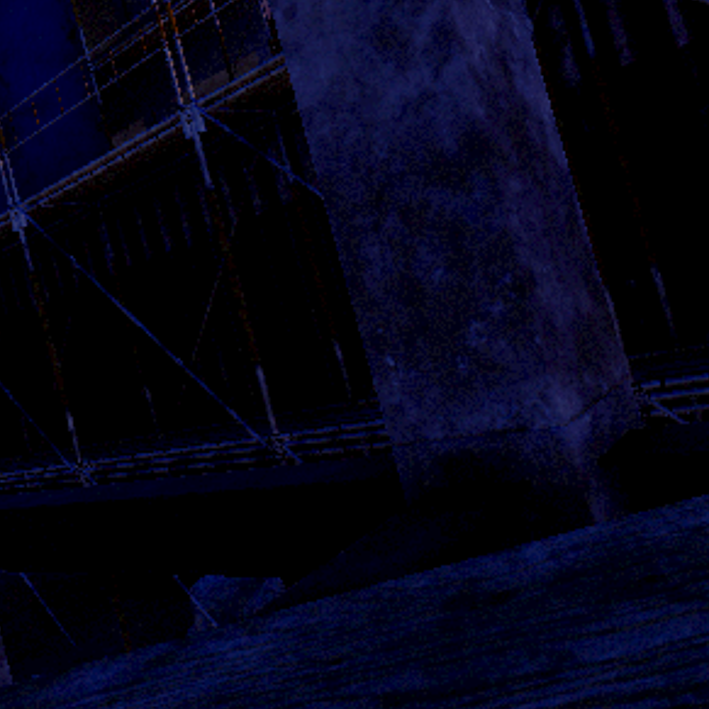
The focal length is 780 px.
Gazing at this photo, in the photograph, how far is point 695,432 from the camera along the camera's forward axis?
2.44 metres

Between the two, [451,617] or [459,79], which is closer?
[451,617]

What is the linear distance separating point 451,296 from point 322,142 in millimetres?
675

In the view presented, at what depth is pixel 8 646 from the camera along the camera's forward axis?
12774 mm

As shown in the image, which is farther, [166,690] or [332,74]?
[332,74]

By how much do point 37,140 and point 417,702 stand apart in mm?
19646

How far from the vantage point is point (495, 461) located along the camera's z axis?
244cm

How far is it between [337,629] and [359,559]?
466 millimetres

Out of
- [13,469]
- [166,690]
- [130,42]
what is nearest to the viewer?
[166,690]

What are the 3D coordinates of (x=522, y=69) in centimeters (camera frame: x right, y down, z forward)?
(55, -96, 256)

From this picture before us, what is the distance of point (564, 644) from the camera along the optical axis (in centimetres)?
134

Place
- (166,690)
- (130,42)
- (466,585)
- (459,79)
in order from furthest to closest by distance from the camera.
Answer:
1. (130,42)
2. (459,79)
3. (466,585)
4. (166,690)

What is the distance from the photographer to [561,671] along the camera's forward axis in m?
1.26

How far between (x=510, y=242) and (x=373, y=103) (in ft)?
2.04

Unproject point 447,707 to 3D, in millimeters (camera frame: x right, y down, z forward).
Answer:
(131, 519, 1235)

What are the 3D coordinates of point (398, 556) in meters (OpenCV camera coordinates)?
(0.10, 0.49, 2.02)

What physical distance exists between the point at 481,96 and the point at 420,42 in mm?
242

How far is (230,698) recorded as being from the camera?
1.44 meters

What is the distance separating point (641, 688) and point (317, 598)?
0.87 m

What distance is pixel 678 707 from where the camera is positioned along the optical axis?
1102mm

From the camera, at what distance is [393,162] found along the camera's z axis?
7.89ft

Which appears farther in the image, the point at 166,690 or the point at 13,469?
the point at 13,469

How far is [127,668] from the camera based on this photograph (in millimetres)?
1680
